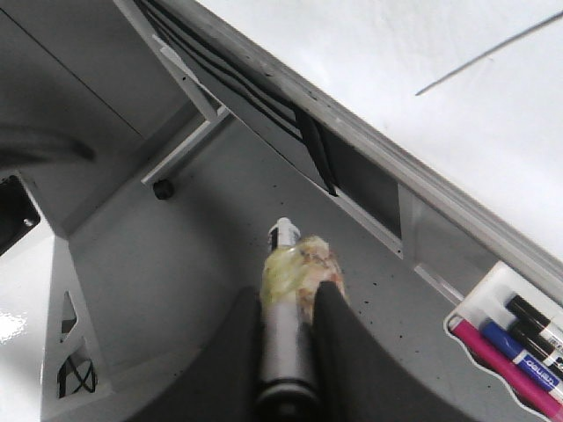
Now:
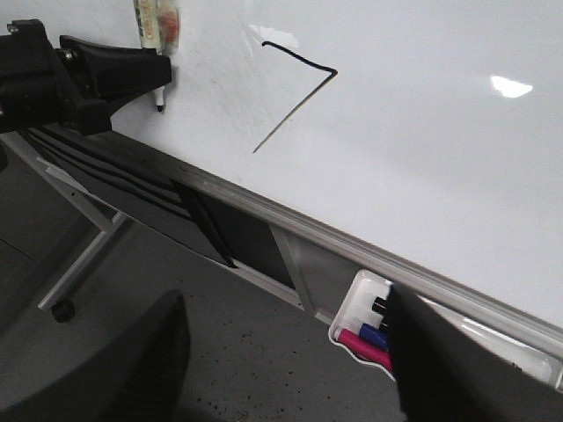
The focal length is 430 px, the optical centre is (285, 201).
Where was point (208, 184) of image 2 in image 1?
[342, 122]
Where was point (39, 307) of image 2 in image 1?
[142, 181]
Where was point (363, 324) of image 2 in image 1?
[489, 320]
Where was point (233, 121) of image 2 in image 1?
[398, 45]
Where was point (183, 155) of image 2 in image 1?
[317, 77]
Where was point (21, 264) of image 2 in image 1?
[131, 138]
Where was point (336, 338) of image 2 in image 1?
[451, 328]
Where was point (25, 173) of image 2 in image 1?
[141, 49]
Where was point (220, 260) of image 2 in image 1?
[321, 185]
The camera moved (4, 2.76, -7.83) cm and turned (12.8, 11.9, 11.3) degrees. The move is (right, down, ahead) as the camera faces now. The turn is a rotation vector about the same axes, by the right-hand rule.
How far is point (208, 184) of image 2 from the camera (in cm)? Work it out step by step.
In image 1: (342, 122)
Lens distortion: small
With the camera's turn undone = (342, 122) rotated by (-12.8, -11.9, -11.3) degrees = (245, 218)
Shift in x = 245 - 208 = 37 px
Pixels from centre = 245 - 285 = -40 px
Depth = (focal length * move right - pixels from centre * move ahead) / shift = (430 * 4 - (-40) * (-7.83)) / 37 = (1720 - 313.2) / 37 = 1406.8 / 37 = 38.0 cm
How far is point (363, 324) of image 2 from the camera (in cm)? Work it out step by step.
In image 1: (489, 320)
Lens distortion: small
With the camera's turn undone = (489, 320) rotated by (-12.8, -11.9, -11.3) degrees = (428, 382)
Shift in x = 428 - 363 = 65 px
Pixels from centre = 428 - 285 = 143 px
Depth = (focal length * move right - pixels from centre * move ahead) / shift = (430 * 4 - 143 * (-7.83)) / 65 = (1720 - (-1119.69)) / 65 = 2839.69 / 65 = 43.7 cm
